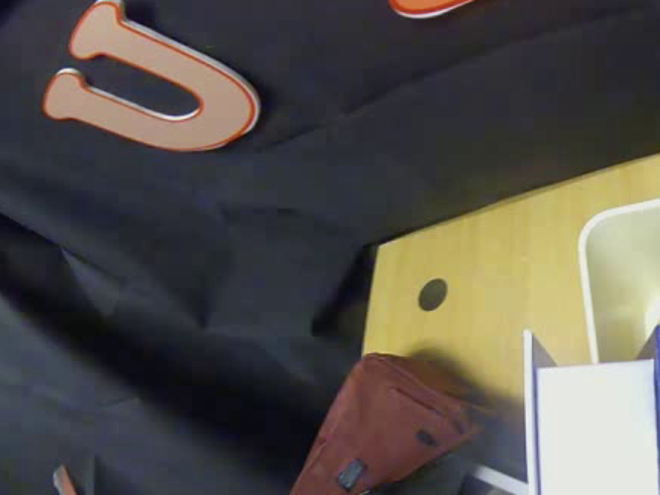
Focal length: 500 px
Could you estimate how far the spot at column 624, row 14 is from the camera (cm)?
about 31.7 cm
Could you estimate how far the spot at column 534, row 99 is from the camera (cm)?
about 45.6 cm
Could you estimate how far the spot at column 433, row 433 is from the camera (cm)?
about 47.8 cm
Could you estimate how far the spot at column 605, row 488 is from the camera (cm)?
about 8.1 cm
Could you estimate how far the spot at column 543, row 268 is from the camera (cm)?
about 58.7 cm
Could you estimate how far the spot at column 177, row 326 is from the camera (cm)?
about 79.9 cm
